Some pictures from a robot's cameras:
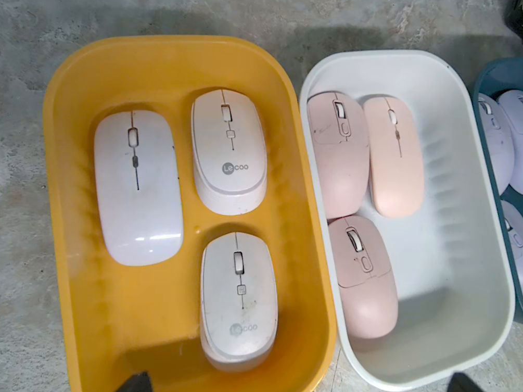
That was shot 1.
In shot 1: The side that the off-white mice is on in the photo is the left.
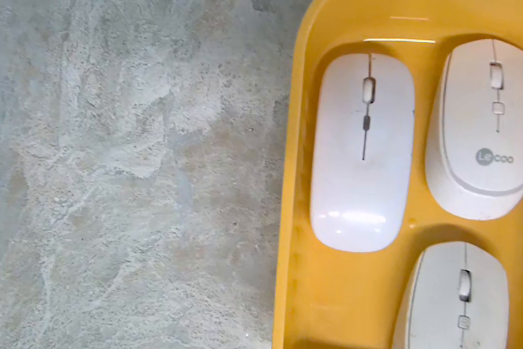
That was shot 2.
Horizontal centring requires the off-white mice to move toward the left.
